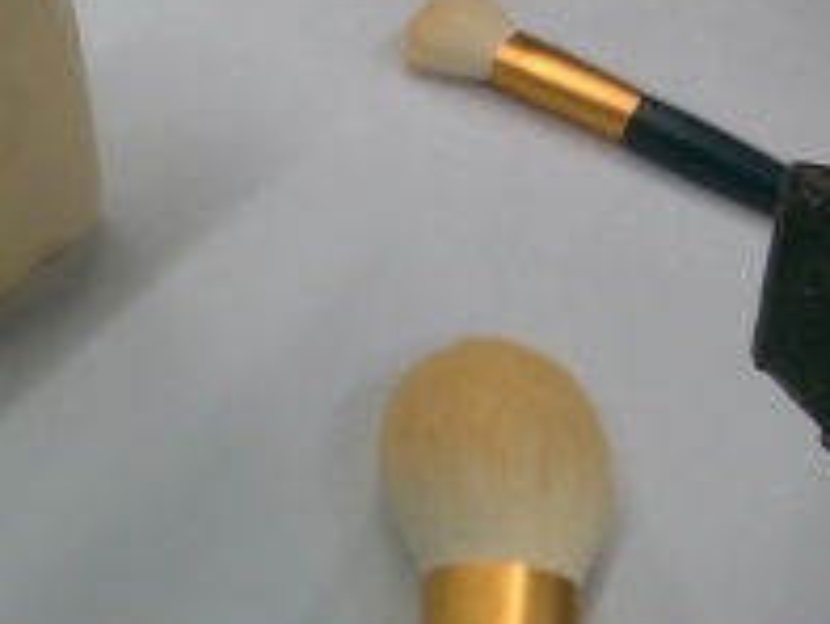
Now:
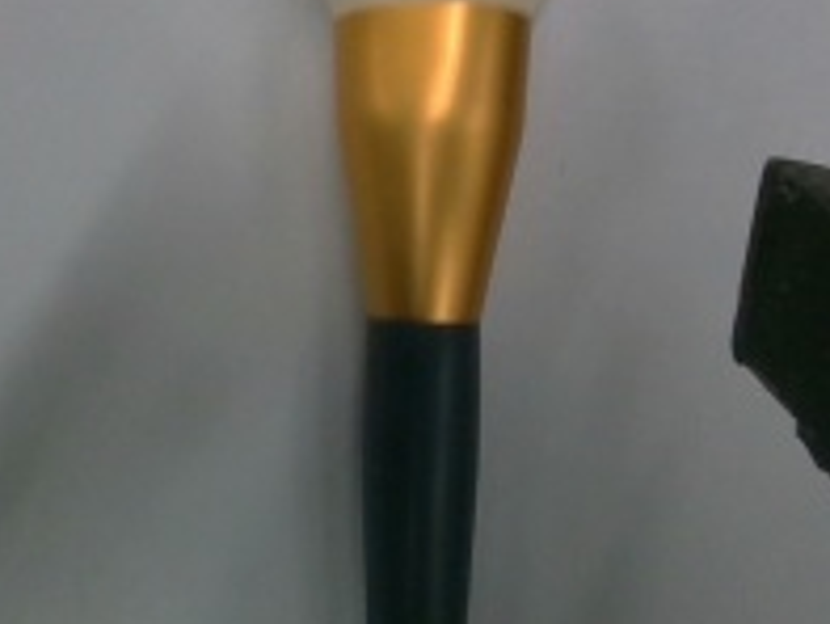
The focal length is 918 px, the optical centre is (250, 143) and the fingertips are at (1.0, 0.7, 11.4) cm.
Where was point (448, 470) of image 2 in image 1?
out of view
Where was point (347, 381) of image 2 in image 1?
out of view
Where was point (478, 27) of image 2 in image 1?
[534, 587]
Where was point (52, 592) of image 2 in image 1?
out of view
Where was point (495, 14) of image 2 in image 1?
[547, 578]
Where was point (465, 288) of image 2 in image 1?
out of view
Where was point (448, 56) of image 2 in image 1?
[512, 610]
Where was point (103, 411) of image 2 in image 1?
out of view
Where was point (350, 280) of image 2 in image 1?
out of view
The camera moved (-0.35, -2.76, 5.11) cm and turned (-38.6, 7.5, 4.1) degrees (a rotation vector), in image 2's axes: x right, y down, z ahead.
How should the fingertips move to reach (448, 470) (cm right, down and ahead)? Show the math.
Match in image 1: out of view, so can't triangulate
Estimated depth ≈ 12.8 cm
Right of the camera = (x - centre x) × depth / focal length = (448 - 250) × 12.8 / 918 = 2.8 cm
Down from the camera = (y - centre y) × depth / focal length = (470 - 143) × 12.8 / 918 = 4.6 cm
From the fingertips = (right, down, depth) - fingertips = (2.8, 4.6, 12.8) - (1.0, 0.7, 11.4) = (1.8, 3.9, 1.4) cm
Between the fingers? no
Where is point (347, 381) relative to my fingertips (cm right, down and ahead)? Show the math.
Match in image 1: out of view, so can't triangulate
Estimated depth ≈ 14.5 cm
Right of the camera = (x - centre x) × depth / focal length = (347 - 250) × 14.5 / 918 = 1.5 cm
Down from the camera = (y - centre y) × depth / focal length = (381 - 143) × 14.5 / 918 = 3.8 cm
From the fingertips = (right, down, depth) - fingertips = (1.5, 3.8, 14.5) - (1.0, 0.7, 11.4) = (0.5, 3.1, 3.1) cm
Between the fingers? no
